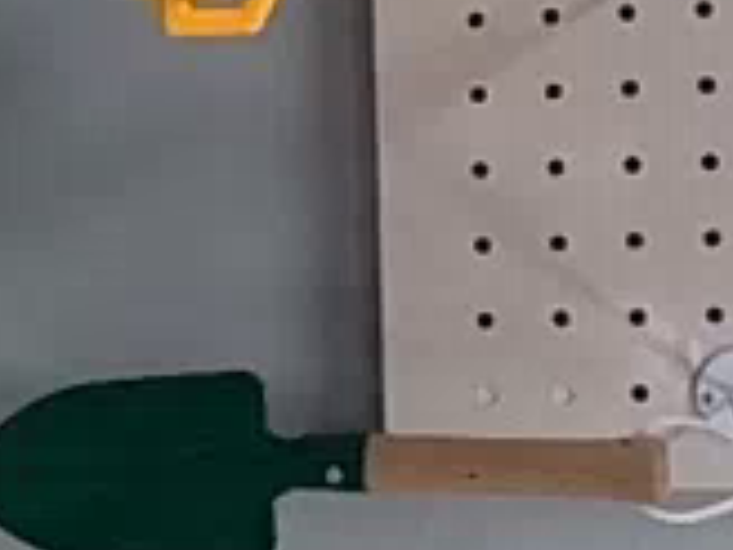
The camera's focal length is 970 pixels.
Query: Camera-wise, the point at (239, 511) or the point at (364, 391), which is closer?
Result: The point at (239, 511)
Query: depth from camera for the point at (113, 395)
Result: 32cm
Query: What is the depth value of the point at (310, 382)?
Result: 42cm
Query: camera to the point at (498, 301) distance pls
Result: 37cm
